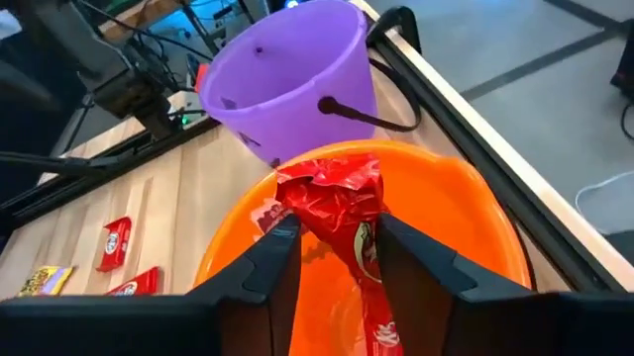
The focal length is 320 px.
Where in the image do you see an orange bucket, and how far from the camera (in inches)?
466,227, 6.5 inches

For this photo, is the point at 175,156 or the point at 499,158 closer to the camera?
The point at 499,158.

Point to a red candy bar, then give the depth in inches.
342,213, 4.1 inches

The point at 365,80 vs the point at 307,185, which is nearer the lens?
The point at 307,185.

